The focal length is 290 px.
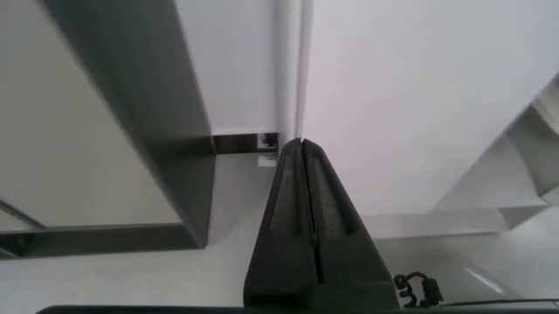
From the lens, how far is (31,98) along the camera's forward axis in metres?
0.233

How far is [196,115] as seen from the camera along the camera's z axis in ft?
1.552

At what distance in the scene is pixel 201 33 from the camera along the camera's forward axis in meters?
0.411

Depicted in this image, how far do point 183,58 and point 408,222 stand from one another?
0.477 metres

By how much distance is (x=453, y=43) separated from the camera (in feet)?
0.682

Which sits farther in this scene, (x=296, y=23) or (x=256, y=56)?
(x=256, y=56)

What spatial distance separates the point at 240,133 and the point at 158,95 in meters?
0.254

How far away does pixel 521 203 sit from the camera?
433mm

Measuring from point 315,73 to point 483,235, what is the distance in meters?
0.515

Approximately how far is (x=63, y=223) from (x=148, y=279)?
0.161 m

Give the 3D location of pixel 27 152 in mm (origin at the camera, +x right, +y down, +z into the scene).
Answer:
(-251, -10, 283)

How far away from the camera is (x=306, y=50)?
209 mm

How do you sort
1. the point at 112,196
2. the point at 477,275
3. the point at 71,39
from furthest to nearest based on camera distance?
the point at 477,275
the point at 112,196
the point at 71,39

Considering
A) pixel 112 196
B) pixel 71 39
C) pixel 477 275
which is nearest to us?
pixel 71 39

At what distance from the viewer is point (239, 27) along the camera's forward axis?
405 millimetres

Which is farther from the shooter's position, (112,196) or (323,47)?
(112,196)

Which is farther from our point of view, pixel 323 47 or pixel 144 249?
pixel 144 249

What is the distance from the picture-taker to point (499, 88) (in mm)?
242

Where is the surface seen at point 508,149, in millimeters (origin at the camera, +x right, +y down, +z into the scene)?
(384, -21, 475)

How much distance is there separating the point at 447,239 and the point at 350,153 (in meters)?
0.362

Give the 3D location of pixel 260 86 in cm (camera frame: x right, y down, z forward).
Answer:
(-3.1, -12.8, 48.5)

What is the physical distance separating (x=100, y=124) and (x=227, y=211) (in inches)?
12.75

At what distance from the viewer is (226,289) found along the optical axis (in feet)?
1.560
